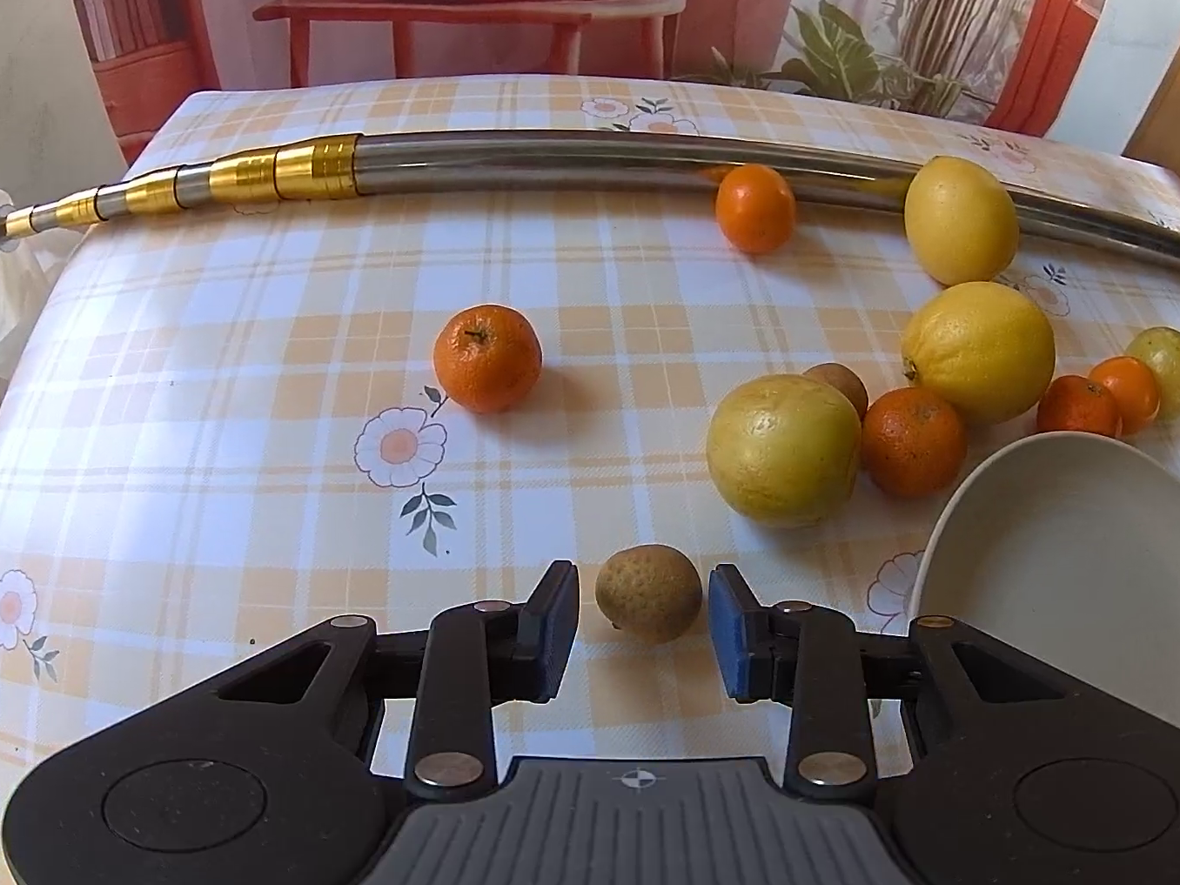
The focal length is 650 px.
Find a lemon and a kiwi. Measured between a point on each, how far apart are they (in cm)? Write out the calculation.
Lemon: pixel (784, 437), depth ≈ 17.3 cm
Kiwi: pixel (649, 586), depth ≈ 15.9 cm
Gap in the image plane ≈ 5.2 cm
Depth gap = 17.3 − 15.9 = 1.4 cm
Distance = √(gap in the image plane² + depth gap²) = √(5.2² + 1.4²) = 5.4 cm
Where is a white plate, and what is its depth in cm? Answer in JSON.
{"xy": [1069, 547], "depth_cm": 20.2}
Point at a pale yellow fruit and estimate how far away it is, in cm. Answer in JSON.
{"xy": [978, 343], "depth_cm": 20.2}
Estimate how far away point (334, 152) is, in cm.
25.2
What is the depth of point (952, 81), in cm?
62.6
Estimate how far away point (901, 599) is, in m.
0.193
